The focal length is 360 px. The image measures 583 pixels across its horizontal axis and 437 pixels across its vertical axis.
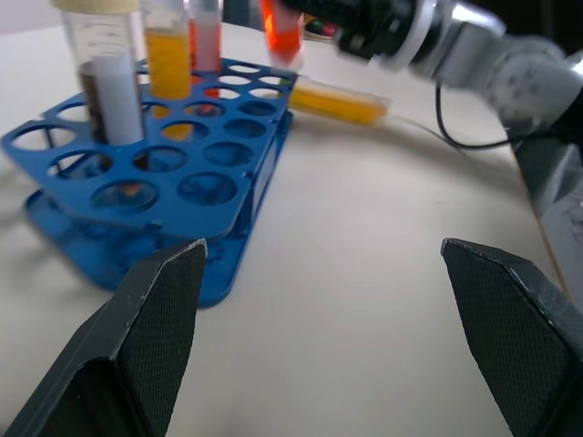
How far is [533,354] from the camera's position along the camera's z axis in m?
0.06

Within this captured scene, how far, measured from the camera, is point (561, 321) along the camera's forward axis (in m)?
0.06

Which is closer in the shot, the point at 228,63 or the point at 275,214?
the point at 275,214

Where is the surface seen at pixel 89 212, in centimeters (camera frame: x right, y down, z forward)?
(-8.7, -0.3, 15.3)

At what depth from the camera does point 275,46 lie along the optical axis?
0.967ft

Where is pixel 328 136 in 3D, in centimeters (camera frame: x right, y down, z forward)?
(3.5, -8.1, 34.5)

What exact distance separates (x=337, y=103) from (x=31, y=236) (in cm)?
29.9

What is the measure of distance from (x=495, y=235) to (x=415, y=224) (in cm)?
6.0

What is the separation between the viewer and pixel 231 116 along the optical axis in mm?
242

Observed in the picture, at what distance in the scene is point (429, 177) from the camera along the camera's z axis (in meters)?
0.31

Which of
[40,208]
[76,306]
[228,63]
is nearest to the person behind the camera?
[76,306]

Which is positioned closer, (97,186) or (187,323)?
(187,323)

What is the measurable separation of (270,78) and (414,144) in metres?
0.15

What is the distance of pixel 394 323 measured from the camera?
18.3 centimetres

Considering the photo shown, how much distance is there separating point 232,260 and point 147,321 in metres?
0.13

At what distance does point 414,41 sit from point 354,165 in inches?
4.35

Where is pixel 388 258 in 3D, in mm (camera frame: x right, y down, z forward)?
(59, 23, 221)

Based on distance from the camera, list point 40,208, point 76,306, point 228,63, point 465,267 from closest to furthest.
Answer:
point 465,267, point 76,306, point 40,208, point 228,63

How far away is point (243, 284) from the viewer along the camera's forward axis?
191mm

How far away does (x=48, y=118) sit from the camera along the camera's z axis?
207 mm

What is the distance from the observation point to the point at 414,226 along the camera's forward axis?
9.90 inches

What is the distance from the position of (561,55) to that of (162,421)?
0.37 m

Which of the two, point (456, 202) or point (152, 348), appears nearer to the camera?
point (152, 348)
